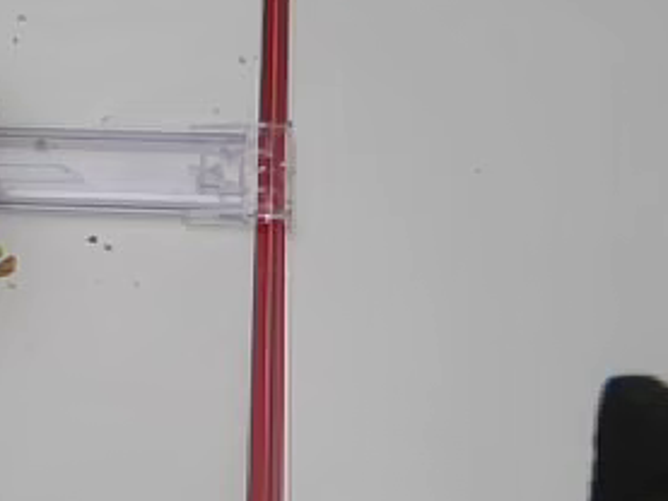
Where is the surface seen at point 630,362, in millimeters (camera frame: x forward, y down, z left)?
(382, 33, -90)

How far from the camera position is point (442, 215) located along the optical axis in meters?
0.405

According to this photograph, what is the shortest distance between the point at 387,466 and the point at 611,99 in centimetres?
16.5

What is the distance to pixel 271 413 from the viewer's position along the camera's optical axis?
1.189 feet

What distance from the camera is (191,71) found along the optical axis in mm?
430

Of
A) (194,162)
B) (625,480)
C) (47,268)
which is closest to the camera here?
(625,480)

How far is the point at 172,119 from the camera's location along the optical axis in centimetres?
41.8

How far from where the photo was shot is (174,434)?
356mm

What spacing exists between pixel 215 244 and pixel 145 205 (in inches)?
1.12

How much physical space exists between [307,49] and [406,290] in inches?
4.19

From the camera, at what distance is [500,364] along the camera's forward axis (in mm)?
378

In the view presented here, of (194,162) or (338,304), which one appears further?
(194,162)

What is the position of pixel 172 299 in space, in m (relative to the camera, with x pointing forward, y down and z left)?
(0.380, 0.016, 0.052)

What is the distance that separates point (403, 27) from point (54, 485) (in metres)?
0.214

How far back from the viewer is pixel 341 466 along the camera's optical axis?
35.6cm

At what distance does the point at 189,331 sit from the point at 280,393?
35mm

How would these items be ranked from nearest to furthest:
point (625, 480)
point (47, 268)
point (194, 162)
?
1. point (625, 480)
2. point (47, 268)
3. point (194, 162)

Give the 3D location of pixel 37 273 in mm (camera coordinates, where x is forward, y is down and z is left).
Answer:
(381, 8, 97)

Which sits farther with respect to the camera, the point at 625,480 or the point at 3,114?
the point at 3,114

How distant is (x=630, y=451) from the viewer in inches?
4.53

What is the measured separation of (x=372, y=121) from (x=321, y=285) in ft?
0.231

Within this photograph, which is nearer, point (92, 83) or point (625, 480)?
point (625, 480)

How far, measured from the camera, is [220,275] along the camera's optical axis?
38.6cm
